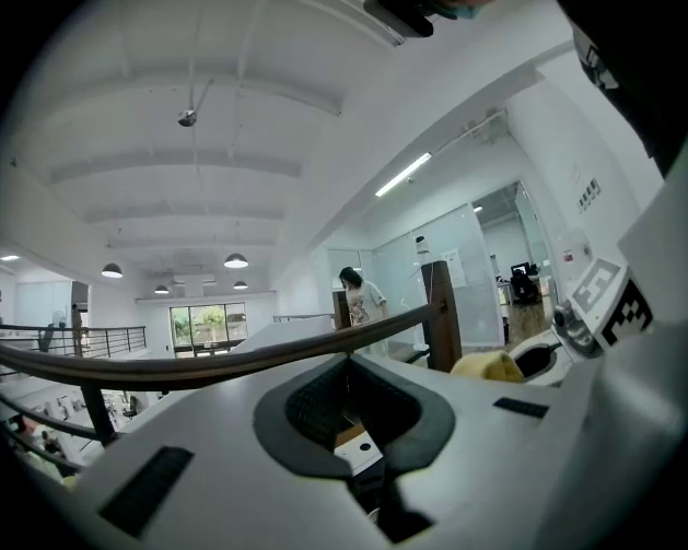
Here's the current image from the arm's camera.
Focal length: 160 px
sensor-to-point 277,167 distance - 2.64 meters
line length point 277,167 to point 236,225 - 1.98 meters
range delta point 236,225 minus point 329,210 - 1.69 meters
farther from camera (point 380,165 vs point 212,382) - point 380,165
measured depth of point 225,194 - 2.79 meters
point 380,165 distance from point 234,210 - 3.58 meters
